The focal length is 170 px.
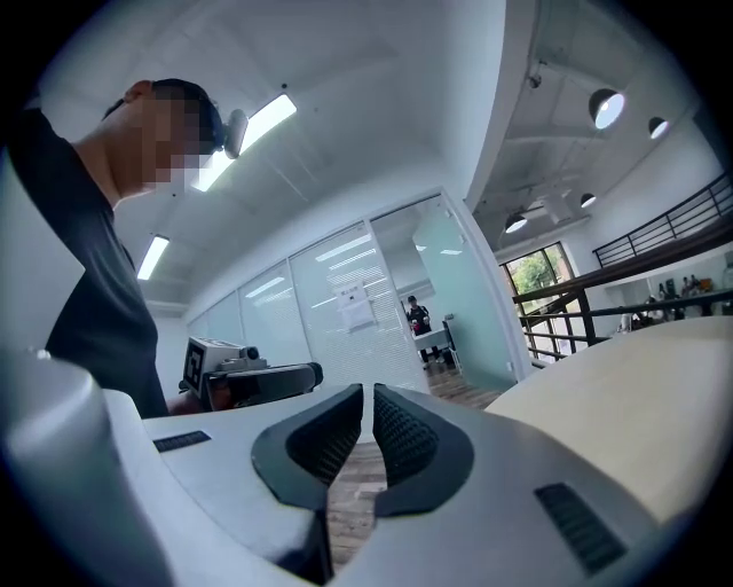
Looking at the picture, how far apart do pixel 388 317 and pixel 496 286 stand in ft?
3.612

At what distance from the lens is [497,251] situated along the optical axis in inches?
153.26

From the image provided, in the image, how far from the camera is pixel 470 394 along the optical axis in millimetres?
1836

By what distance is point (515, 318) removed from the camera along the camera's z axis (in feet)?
4.422

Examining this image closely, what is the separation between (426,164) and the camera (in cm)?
175.9

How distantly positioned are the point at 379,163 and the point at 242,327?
9.578 feet

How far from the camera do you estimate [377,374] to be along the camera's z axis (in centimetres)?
167.2

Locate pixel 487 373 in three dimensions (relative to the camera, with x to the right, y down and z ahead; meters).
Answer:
(1.446, 0.927, 1.739)

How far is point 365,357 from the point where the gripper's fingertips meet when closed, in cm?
171.1

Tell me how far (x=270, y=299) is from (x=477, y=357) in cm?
271.6

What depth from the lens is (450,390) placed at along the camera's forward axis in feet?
7.106

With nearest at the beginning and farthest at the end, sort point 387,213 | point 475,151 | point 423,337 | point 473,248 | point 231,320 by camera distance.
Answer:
point 475,151 < point 473,248 < point 387,213 < point 231,320 < point 423,337

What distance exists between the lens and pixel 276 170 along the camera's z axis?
4.863 ft

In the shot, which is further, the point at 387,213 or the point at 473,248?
the point at 387,213

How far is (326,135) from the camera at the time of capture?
5.727 ft

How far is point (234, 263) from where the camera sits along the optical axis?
239.3cm

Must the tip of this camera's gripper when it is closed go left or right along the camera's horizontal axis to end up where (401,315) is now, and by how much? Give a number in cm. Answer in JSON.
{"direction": "right", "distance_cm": 34.9}

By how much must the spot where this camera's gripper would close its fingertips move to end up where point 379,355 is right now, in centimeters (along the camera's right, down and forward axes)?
(13.7, 55.0, 158.0)

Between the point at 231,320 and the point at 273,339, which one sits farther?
the point at 231,320

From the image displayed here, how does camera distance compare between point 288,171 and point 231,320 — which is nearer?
point 288,171

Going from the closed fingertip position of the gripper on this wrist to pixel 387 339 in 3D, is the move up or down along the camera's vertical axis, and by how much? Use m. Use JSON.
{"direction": "down", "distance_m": 0.385}

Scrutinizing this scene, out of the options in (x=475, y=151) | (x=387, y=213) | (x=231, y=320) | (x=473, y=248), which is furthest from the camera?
(x=231, y=320)

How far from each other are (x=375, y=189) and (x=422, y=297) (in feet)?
8.193

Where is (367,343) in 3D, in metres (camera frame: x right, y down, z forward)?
(0.004, 0.484, 1.731)

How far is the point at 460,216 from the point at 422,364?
1572 mm

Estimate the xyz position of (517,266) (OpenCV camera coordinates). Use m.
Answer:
(4.707, -0.918, 4.406)

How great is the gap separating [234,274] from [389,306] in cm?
246.5
